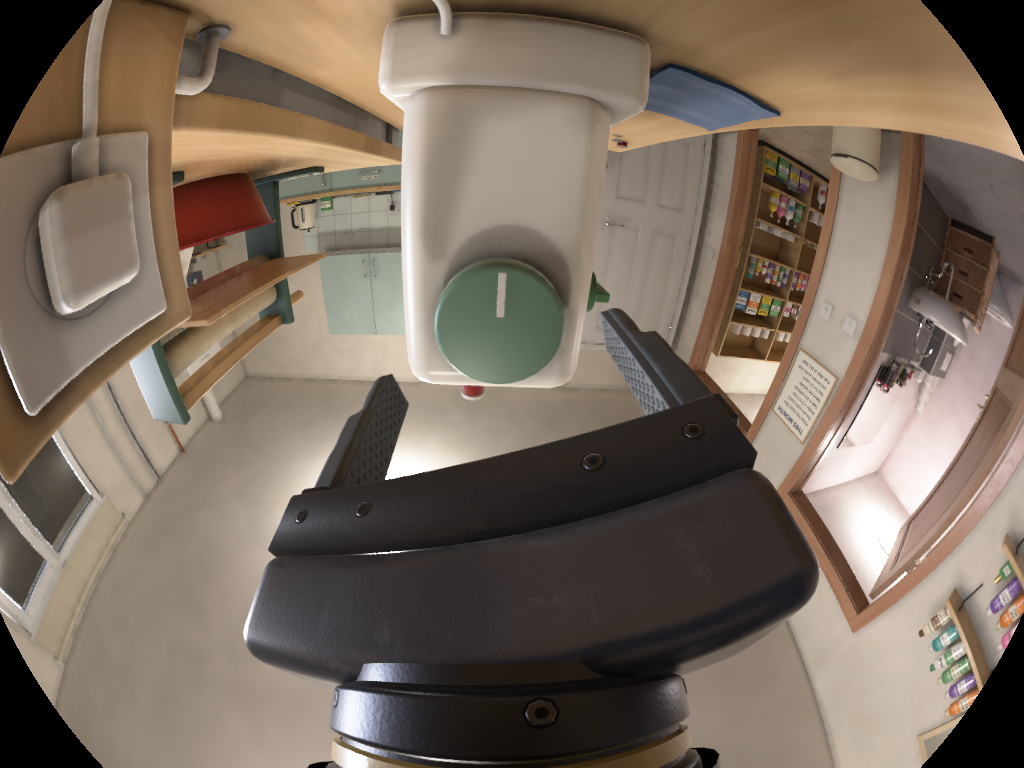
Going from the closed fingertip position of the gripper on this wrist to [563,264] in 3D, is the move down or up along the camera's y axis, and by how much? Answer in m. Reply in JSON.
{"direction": "up", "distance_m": 0.060}

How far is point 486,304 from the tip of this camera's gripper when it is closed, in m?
0.041

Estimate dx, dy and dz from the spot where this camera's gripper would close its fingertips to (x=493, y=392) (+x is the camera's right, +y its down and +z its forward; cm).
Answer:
(-15.3, 8.4, 274.9)

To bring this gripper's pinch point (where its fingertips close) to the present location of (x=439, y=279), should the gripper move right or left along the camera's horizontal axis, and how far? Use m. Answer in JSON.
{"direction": "left", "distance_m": 0.036}

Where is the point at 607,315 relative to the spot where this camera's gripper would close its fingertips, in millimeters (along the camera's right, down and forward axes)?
(48, -18, -17)

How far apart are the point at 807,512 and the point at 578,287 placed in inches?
79.85

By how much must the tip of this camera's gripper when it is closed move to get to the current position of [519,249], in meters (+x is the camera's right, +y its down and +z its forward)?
(0.011, -0.066, 0.028)

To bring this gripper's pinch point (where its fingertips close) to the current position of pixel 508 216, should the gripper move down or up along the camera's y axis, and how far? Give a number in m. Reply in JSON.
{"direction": "up", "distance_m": 0.083}

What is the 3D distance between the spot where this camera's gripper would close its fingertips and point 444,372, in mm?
81

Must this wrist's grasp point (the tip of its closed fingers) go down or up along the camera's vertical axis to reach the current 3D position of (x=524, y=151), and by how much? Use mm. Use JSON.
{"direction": "up", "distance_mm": 115}

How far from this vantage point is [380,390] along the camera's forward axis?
0.472 feet

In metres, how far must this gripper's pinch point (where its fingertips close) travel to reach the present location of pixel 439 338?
0.051

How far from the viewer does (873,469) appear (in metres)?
1.999

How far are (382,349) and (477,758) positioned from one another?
298.2 cm

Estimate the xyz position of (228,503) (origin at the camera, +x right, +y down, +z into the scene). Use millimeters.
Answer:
(-1852, 781, 1562)

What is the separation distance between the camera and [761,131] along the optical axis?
147.3 cm

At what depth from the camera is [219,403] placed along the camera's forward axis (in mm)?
2369

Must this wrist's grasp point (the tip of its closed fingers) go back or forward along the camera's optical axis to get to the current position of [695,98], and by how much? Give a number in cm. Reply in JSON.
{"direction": "forward", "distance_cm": 3.3}

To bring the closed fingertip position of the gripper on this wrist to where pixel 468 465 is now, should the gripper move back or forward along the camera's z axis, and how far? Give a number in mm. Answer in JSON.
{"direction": "back", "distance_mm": 86}

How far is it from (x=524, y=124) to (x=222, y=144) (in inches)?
9.30
